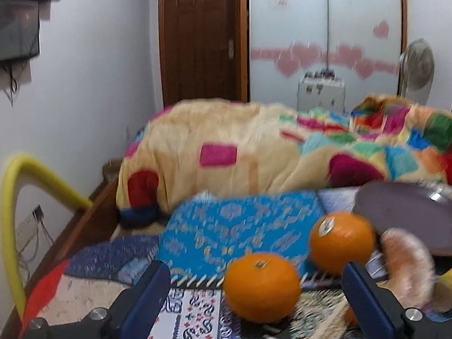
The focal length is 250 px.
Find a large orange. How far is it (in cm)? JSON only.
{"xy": [261, 286], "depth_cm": 17.2}
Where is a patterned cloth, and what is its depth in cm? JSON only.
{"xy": [226, 149], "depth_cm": 60.4}
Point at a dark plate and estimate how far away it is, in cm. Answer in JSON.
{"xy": [446, 229], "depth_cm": 26.7}
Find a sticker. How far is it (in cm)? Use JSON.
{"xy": [326, 227], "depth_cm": 22.2}
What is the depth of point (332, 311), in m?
0.191
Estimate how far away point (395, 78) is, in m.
1.877
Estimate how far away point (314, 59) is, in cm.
184.0
